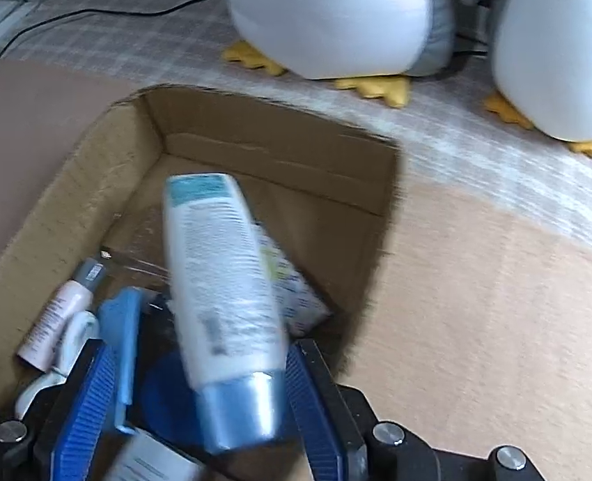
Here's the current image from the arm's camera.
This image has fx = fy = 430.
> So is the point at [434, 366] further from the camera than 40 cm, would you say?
No
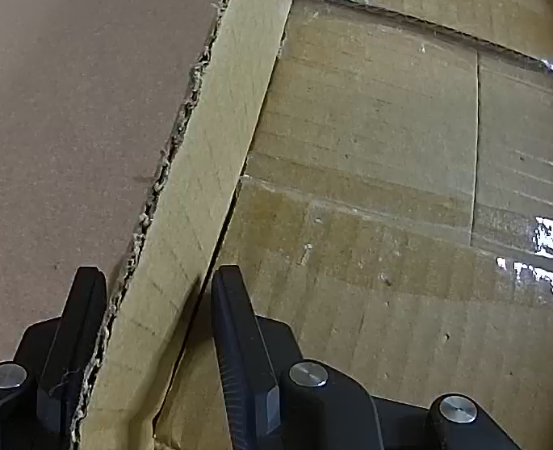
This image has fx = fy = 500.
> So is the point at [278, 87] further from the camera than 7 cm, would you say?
Yes
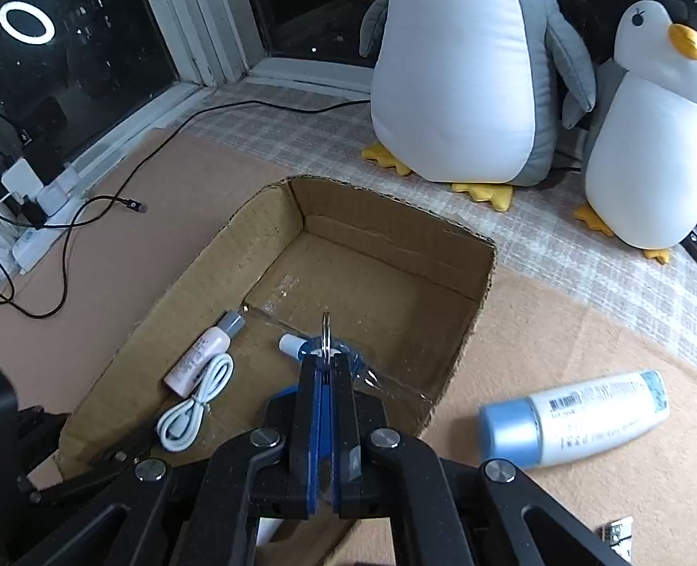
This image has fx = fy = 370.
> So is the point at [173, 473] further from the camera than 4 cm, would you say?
Yes
